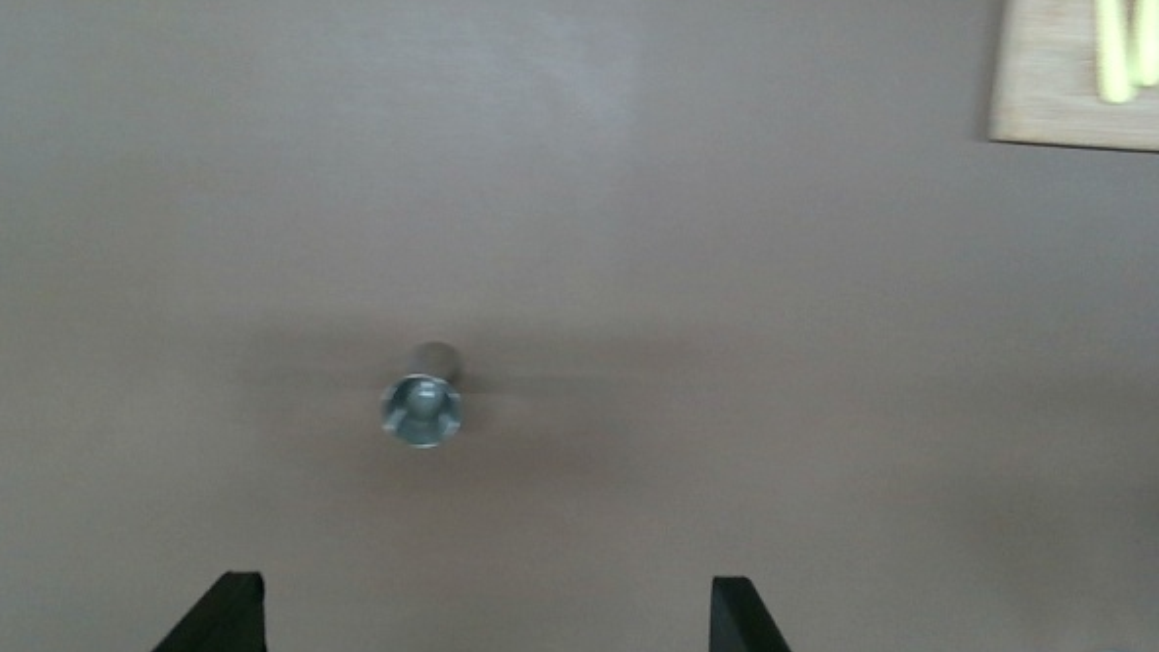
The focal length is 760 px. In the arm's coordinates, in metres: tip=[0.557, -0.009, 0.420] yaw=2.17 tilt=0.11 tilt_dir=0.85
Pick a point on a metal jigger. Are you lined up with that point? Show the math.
Metal jigger: at (421, 408)
Spot straight below the gripper: (510, 276)
Error right in the picture ≈ -0.064 m
Error up in the picture ≈ -0.079 m
Picture right, in the arm's axes = (cos(yaw), sin(yaw)) = (cos(2.17), sin(2.17)) = (-0.564, 0.826)
Picture up, in the arm's axes = (-sin(yaw), cos(yaw)) = (-0.826, -0.564)
Move = error right × picture right + error up × picture up = -0.064 × (-0.564, 0.826) + (-0.079) × (-0.826, -0.564) = (0.101, -0.008) m
Goal = tip + move = (0.557, -0.009) + (0.101, -0.008) = (0.658, -0.017) m
Length of the move = √(0.101² + (-0.008)²) = 0.101 m
Lined up (within 0.02 m)? 0.101 ≥ 0.02, so no
